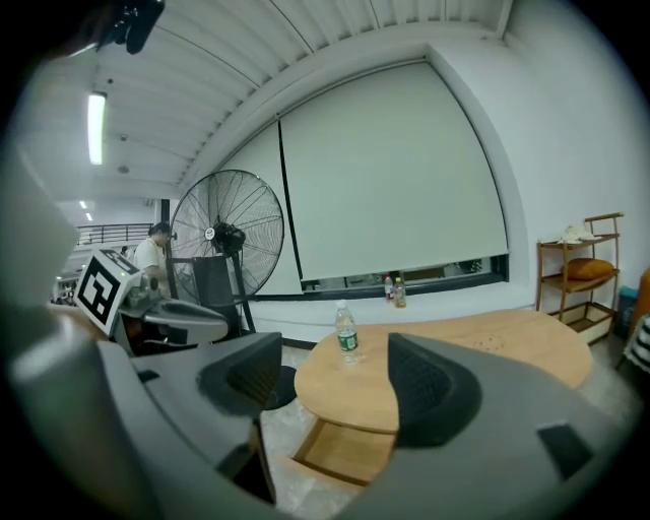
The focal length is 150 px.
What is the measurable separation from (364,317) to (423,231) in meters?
0.751

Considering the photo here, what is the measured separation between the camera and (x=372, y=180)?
109.7 centimetres

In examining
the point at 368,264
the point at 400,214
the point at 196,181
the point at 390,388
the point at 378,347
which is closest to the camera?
the point at 390,388

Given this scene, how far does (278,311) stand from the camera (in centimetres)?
146.4

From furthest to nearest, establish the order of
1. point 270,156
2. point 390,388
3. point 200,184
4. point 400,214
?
point 270,156 > point 400,214 > point 200,184 > point 390,388

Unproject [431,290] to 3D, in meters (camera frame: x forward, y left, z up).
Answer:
(1.103, -0.818, -0.248)

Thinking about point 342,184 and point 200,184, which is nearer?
point 200,184

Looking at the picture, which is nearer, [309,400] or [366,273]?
[309,400]

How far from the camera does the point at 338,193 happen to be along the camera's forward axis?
3.998 ft

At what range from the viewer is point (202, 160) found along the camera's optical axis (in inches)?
70.44

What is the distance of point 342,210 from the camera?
4.009ft

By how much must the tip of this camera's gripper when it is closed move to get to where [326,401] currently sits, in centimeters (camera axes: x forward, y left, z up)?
(21.8, 0.2, -32.4)

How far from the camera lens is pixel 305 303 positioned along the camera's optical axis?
155.2 cm

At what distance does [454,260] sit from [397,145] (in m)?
0.966

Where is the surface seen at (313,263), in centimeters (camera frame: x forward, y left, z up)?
(138.8, 15.0, -3.0)

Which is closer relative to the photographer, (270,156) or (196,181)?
(270,156)

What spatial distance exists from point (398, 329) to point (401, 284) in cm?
42.0

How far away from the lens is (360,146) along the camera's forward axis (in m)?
1.095

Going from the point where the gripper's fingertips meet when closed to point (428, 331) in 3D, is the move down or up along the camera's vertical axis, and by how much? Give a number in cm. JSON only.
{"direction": "down", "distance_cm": 24.4}

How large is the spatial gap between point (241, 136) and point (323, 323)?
8.114 feet

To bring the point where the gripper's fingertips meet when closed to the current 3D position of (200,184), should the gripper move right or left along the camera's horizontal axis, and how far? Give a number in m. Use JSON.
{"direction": "left", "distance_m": 0.768}

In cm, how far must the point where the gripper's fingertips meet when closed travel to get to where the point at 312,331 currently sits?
127.7

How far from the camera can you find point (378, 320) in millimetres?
987

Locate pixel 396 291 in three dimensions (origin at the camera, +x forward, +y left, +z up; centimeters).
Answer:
(98.9, -45.4, -21.6)

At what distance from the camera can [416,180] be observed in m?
0.966

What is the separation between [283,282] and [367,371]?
128.9cm

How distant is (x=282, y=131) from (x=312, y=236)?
4.199ft
